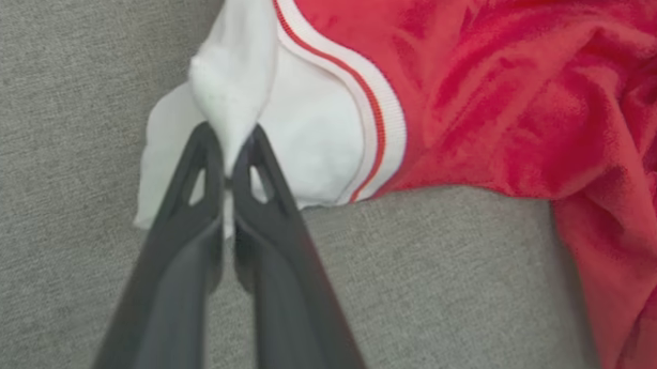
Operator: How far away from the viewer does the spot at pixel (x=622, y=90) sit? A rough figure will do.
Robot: 26 centimetres
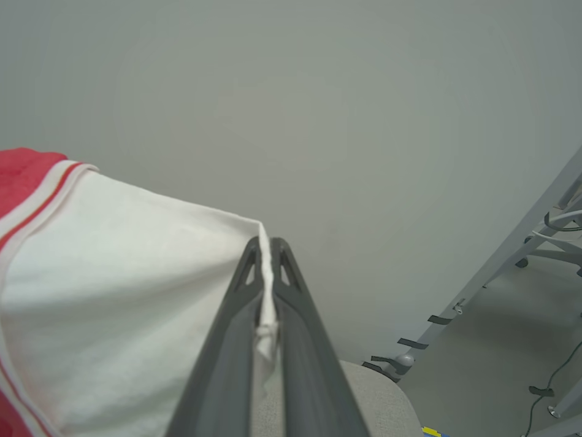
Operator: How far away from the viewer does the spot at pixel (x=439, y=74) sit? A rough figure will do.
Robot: 39 centimetres
